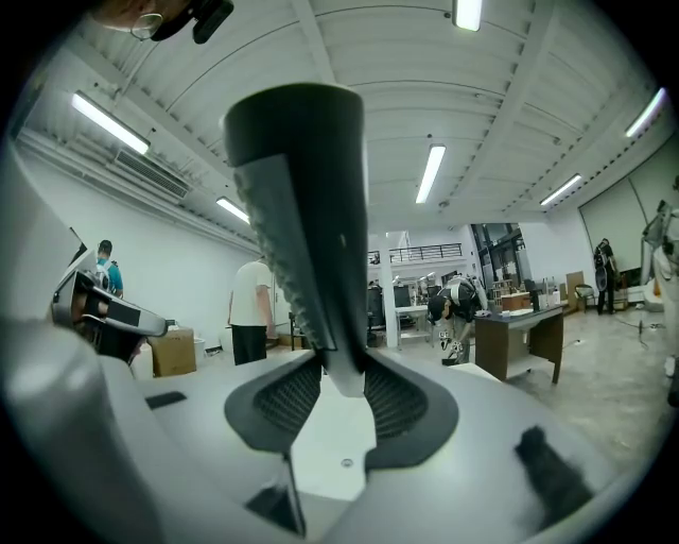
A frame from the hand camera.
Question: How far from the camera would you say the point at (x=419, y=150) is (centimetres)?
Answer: ~176.3 centimetres.

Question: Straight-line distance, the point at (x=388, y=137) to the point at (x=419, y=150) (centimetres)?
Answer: ~50.5 centimetres.

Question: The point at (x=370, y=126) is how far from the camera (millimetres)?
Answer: ~1461 millimetres.

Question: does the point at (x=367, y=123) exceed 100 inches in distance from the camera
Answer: No.

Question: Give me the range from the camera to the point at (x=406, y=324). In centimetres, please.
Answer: ~364.2 centimetres.

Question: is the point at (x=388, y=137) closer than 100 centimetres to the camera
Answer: No.

